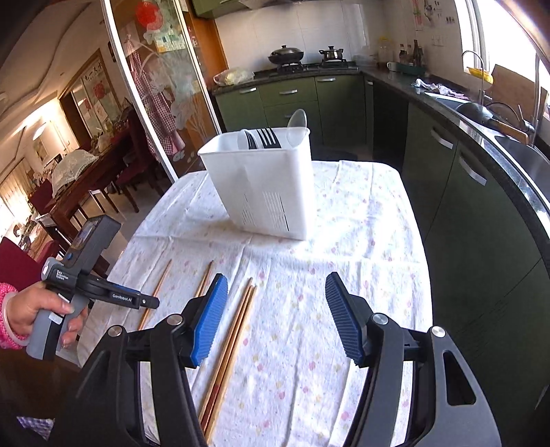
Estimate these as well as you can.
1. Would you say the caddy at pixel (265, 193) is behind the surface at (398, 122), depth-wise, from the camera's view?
No
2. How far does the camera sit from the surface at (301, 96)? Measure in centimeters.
I'd estimate 150.5 cm.
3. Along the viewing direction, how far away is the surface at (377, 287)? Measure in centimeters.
The camera is 24.5 cm from the surface at (377, 287).
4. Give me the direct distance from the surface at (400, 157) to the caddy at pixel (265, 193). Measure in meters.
It's about 0.990 m.
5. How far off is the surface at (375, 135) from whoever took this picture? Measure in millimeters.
Estimated at 1369 mm.
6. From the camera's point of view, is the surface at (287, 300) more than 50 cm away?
No
